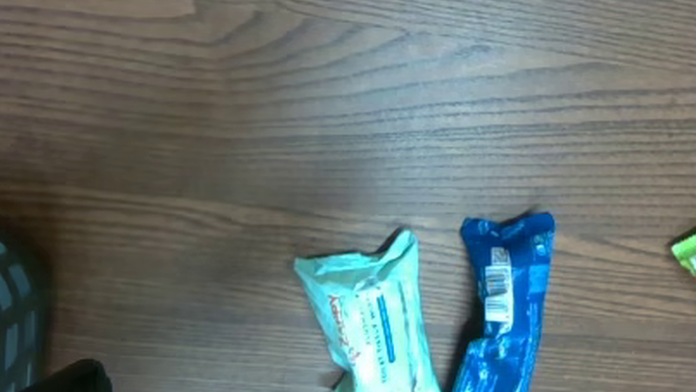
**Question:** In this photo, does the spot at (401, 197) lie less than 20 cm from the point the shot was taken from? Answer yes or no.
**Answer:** no

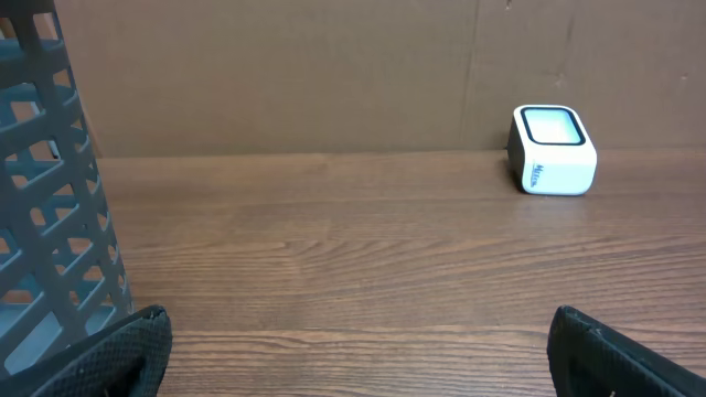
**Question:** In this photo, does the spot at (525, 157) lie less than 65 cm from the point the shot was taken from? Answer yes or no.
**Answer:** yes

